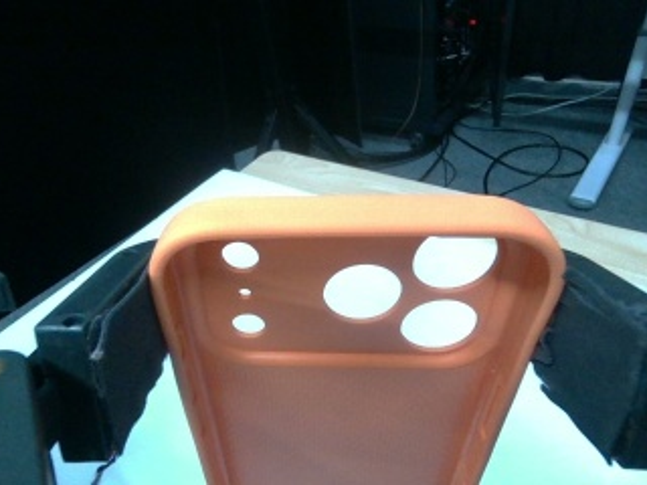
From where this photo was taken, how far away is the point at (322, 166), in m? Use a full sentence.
In camera coordinates, the point at (322, 166) has a depth of 0.618 meters.
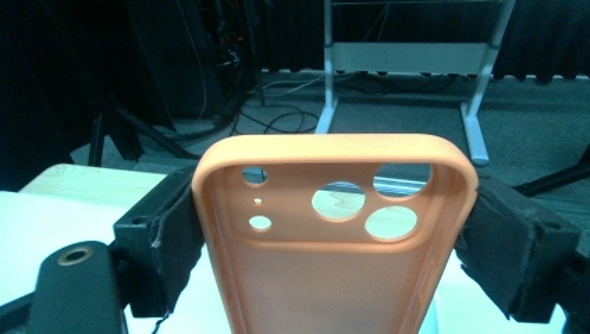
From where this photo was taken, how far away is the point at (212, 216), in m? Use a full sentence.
In camera coordinates, the point at (212, 216) has a depth of 0.083 meters.
